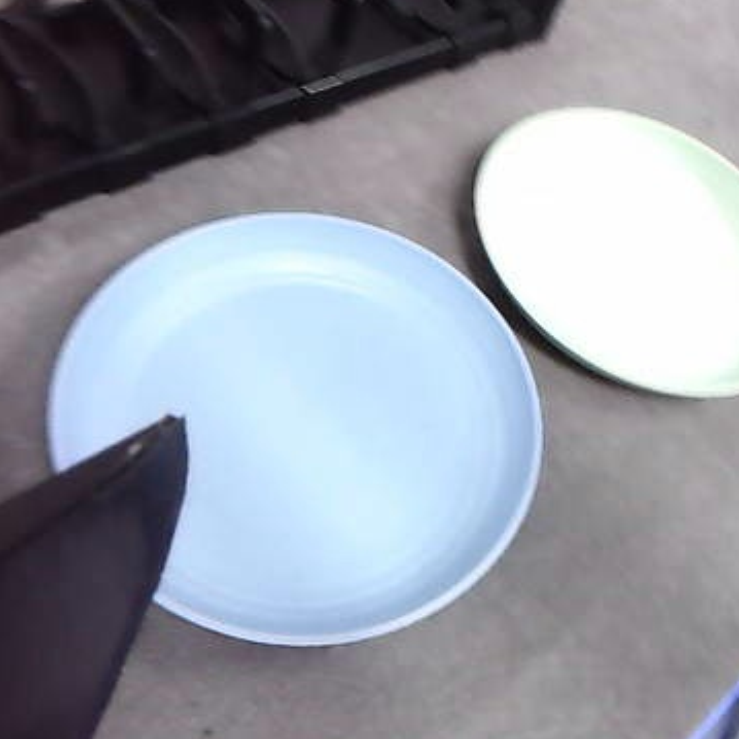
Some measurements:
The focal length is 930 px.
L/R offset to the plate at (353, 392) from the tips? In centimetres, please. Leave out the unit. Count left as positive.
+6.8

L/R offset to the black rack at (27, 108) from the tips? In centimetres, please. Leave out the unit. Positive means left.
+19.7

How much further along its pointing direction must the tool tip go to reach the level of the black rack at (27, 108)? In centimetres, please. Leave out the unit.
27.1

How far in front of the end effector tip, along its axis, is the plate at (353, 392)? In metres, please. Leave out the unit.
0.257

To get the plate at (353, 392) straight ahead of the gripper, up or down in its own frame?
down

